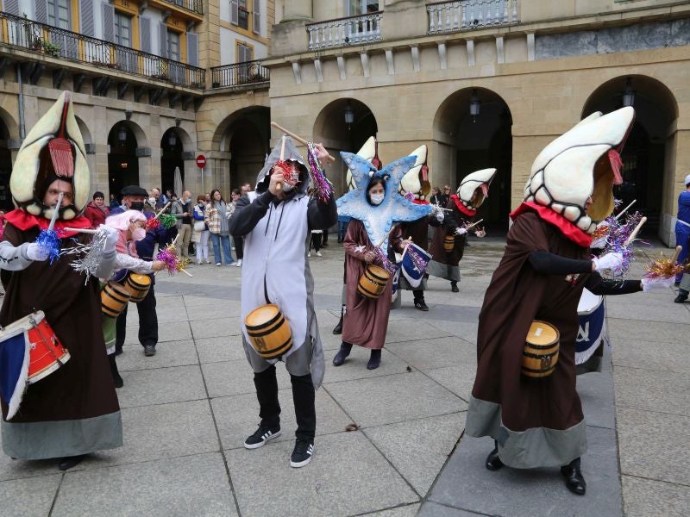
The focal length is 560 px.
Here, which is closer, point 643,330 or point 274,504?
point 274,504

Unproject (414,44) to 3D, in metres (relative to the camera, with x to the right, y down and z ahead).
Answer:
(2.11, -6.53, 17.07)

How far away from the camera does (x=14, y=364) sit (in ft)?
10.7

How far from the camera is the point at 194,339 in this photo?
6.49m

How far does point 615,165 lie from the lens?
3182 millimetres

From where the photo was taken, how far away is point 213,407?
441 cm

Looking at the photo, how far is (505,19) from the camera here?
54.2ft

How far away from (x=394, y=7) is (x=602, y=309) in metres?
15.7

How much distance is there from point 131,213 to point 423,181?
16.1 feet

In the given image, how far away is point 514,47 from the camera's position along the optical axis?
16.3 m

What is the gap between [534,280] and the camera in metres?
3.13

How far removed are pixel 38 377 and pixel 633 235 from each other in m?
3.77

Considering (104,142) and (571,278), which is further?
(104,142)

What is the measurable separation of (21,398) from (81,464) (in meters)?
0.60

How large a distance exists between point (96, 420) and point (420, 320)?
4.79 meters

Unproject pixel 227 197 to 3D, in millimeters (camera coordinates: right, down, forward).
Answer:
(-5171, -2669, 24425)

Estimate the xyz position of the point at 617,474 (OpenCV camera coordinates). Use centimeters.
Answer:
(162, 129, 337)

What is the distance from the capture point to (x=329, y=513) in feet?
9.74

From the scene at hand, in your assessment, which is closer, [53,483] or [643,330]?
[53,483]

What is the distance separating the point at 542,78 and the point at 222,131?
1341 cm

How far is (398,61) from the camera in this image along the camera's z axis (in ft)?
57.9

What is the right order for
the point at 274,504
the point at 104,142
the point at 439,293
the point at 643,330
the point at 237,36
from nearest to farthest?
the point at 274,504 → the point at 643,330 → the point at 439,293 → the point at 104,142 → the point at 237,36

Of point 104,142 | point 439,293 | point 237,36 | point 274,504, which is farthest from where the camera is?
point 237,36
